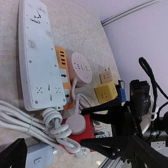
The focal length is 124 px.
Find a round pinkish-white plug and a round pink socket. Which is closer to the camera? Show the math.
Round pinkish-white plug: at (76, 125), depth ≈ 20.4 cm
Round pink socket: at (79, 67), depth ≈ 34.6 cm
Compare the depths: 20.4 < 34.6
Closer: round pinkish-white plug
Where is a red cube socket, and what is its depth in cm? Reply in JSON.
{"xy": [86, 137], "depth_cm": 19.6}
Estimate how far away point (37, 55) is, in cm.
22.5
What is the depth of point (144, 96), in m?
0.145
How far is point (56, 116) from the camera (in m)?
0.201
